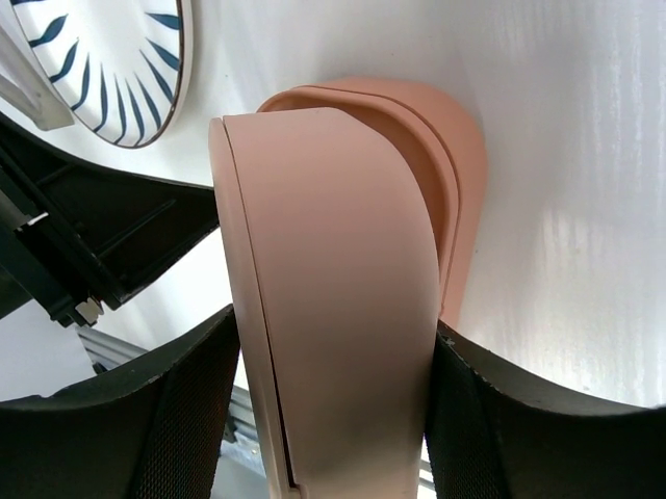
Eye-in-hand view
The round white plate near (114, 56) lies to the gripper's left.
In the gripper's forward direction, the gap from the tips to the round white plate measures 209 mm.
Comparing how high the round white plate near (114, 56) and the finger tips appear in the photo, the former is higher.
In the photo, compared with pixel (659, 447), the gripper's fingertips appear higher.
